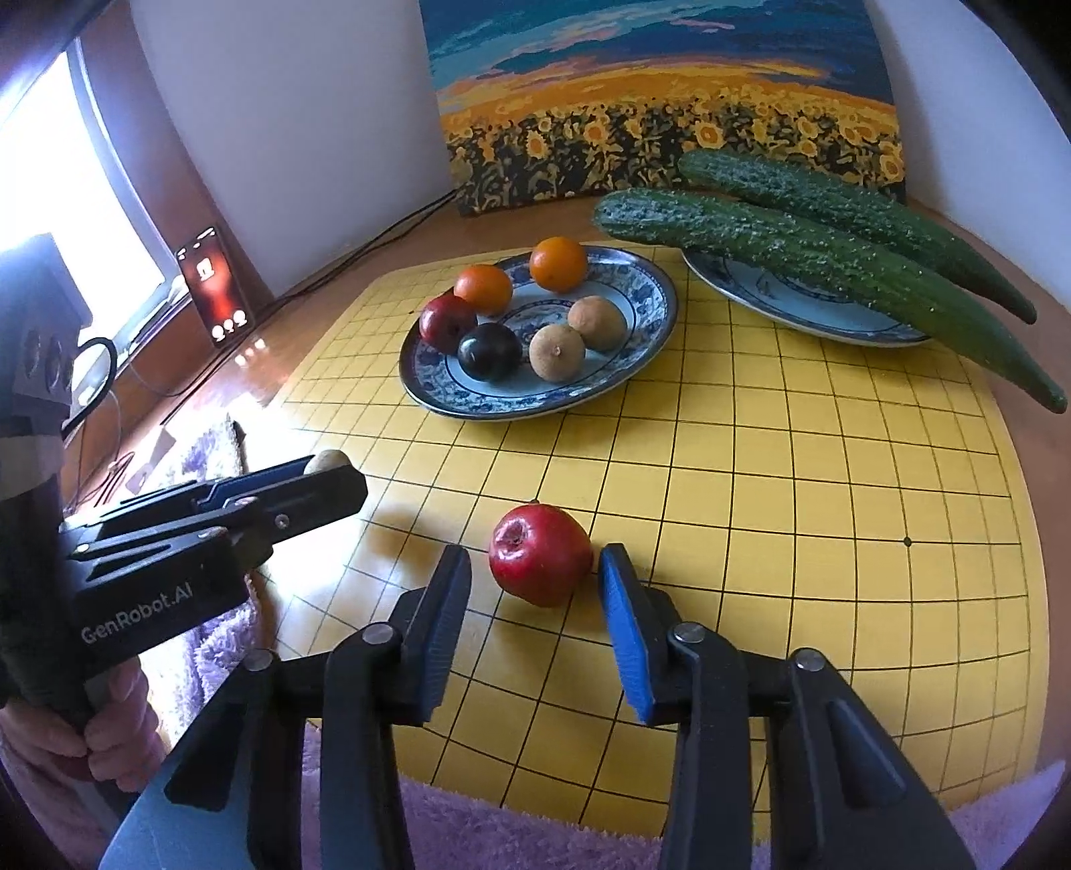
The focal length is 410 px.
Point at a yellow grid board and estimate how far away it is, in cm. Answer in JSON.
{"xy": [768, 469], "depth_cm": 13.5}
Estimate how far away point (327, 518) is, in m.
0.129
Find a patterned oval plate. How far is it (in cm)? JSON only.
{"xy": [626, 279], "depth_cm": 21.9}
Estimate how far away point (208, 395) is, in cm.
34.9
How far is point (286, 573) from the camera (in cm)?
16.3
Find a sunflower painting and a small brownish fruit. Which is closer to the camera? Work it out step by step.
Sunflower painting: pixel (559, 98), depth ≈ 30.0 cm
Small brownish fruit: pixel (596, 318), depth ≈ 17.4 cm
Compare the depths: 17.4 < 30.0
Answer: small brownish fruit
